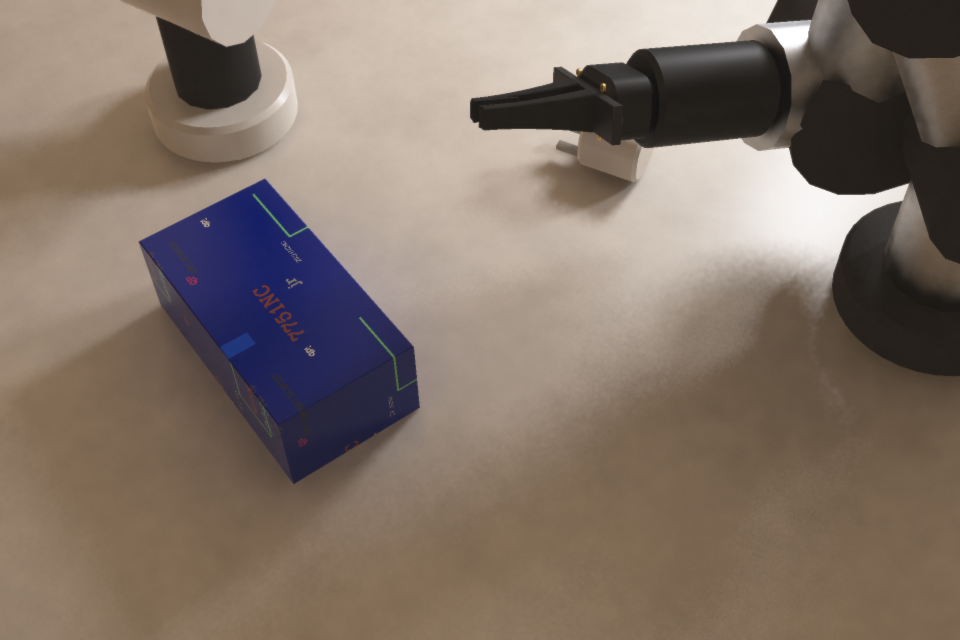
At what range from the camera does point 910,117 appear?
71.4 centimetres

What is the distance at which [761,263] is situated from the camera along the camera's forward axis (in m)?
0.84

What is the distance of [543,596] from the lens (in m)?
0.70

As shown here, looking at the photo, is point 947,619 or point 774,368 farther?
point 774,368

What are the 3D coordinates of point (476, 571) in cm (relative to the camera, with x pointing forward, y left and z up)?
(70.7, 0.2, -14.4)

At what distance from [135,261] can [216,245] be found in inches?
4.26

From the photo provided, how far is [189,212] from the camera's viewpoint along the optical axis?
883mm

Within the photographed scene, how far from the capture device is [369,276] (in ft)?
2.77

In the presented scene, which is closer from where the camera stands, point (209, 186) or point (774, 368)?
point (774, 368)

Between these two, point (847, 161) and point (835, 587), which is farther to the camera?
point (847, 161)

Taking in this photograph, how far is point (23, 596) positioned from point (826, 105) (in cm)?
53.7

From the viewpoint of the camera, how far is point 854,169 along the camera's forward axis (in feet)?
2.46

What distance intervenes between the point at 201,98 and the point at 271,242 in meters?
0.17

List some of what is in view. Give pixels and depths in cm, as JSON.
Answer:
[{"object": "box", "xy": [283, 328], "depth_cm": 73.4}]

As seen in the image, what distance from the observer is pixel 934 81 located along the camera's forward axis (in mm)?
634

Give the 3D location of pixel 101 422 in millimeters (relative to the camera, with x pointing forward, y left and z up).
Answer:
(774, 237, -64)

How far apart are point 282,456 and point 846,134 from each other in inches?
15.06

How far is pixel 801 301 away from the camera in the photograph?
2.705ft
